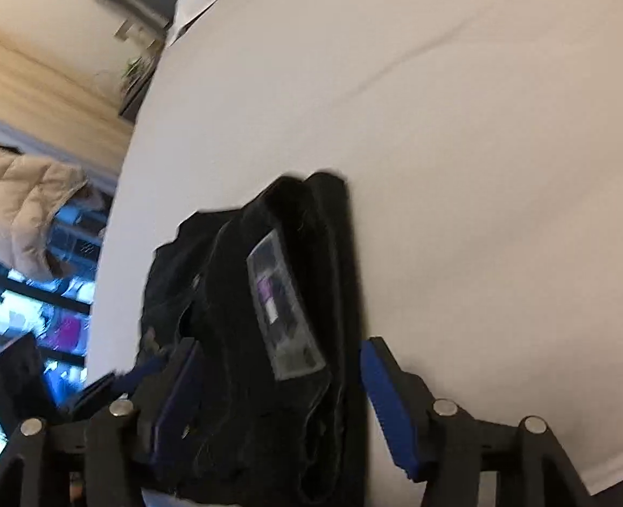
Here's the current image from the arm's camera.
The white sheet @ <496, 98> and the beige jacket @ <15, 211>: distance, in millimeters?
~1425 mm.
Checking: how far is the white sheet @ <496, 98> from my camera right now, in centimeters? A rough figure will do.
~18 cm.
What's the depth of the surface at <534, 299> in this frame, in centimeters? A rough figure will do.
~13 cm.
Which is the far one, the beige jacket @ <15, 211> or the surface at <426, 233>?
The beige jacket @ <15, 211>.
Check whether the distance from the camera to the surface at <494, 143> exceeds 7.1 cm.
Yes.
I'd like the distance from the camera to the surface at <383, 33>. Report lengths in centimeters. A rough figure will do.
~27 cm.
